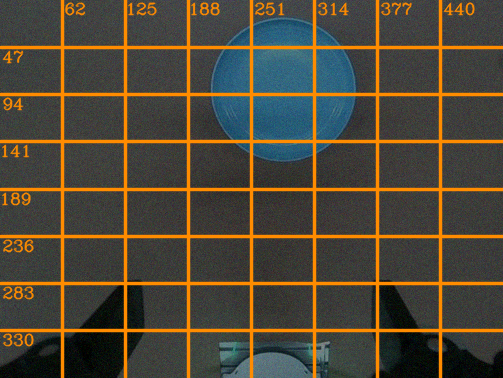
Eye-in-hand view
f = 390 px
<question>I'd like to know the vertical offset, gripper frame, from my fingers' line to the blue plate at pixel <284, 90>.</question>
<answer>Offset is 10.0 centimeters up.</answer>
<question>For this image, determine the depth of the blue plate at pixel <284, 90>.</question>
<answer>Looks like 54.6 centimeters.</answer>
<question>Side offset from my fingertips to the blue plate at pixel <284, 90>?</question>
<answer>About 1.2 centimeters right.</answer>
